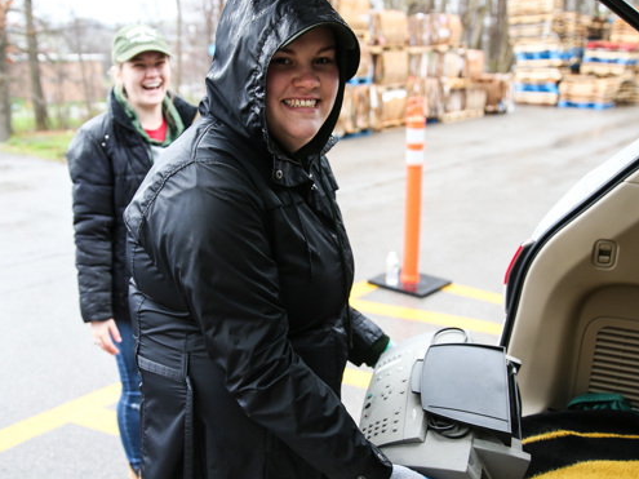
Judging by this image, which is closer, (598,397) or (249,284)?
(249,284)

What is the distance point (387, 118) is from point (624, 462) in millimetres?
12883

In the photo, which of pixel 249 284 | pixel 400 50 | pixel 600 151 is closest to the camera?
pixel 249 284

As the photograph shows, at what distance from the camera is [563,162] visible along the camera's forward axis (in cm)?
1149

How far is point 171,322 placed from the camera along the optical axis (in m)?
1.68

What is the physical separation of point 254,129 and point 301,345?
54cm

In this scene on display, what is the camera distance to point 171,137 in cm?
303

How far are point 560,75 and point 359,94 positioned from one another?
8978 millimetres

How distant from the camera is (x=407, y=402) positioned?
6.12 feet

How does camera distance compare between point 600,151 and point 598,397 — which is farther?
point 600,151

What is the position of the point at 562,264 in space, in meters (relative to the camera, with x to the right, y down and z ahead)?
(0.81, 0.08, 2.39)

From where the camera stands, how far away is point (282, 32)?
4.99ft

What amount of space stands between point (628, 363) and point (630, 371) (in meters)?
0.03

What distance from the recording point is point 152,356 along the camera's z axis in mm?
1741

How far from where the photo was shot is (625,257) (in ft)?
7.63

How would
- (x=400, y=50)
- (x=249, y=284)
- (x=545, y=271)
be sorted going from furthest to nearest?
(x=400, y=50) > (x=545, y=271) > (x=249, y=284)

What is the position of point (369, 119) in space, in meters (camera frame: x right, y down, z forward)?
(1.00, -2.41, 14.38)

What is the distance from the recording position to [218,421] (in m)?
1.66

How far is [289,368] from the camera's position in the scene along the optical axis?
152cm

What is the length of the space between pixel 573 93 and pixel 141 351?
65.7 feet

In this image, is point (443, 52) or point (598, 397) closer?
point (598, 397)

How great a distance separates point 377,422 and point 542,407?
0.98 m

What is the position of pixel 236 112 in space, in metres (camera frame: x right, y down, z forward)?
(-0.19, -0.28, 1.60)
